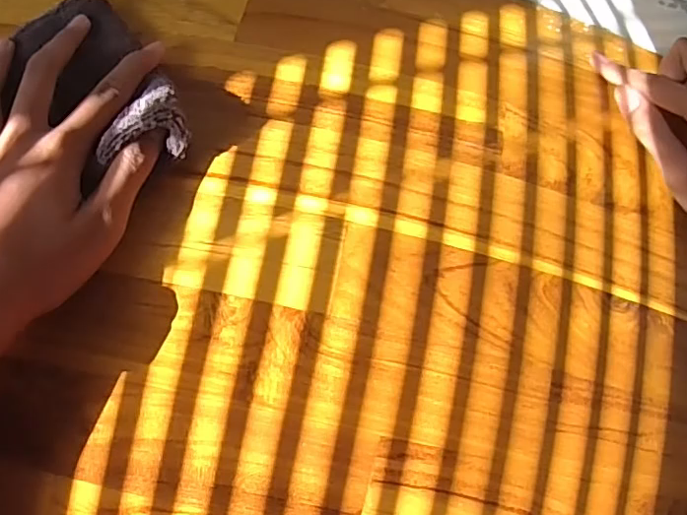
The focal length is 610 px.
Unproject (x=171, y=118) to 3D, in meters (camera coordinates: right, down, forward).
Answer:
(-0.077, -0.068, 0.274)

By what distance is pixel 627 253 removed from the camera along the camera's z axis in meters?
0.318

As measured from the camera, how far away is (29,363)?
26.1 cm

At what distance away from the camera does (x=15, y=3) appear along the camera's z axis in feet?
1.081

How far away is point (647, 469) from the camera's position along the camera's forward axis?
0.912 ft

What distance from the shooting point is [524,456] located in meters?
0.273

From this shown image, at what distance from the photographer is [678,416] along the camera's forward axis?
0.957ft

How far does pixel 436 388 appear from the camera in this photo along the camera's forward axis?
0.279 m

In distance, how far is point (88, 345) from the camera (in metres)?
0.267

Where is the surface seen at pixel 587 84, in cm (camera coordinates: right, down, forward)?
(15.4, -11.6, 35.4)

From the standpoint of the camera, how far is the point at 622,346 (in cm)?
29.9

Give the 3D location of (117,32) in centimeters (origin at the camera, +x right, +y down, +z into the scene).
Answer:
(-11.8, -13.2, 31.0)

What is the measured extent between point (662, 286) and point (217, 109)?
0.858 ft
